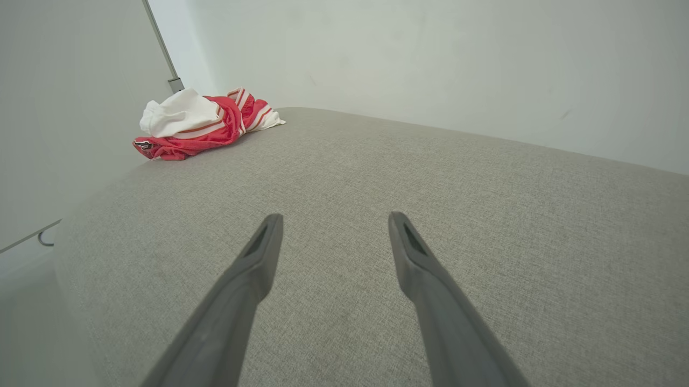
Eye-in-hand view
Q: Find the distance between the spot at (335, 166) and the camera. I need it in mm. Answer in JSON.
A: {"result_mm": 312}
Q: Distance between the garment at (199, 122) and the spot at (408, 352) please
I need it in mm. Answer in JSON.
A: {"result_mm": 416}
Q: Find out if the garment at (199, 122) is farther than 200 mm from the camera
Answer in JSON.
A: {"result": true}
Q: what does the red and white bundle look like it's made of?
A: it looks like it's made of soft fabric.
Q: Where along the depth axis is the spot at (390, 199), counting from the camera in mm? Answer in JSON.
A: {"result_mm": 250}
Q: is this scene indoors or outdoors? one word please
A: indoors
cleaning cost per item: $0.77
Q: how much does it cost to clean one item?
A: it costs $0.77 per item.
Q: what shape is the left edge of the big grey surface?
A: curved and rounded
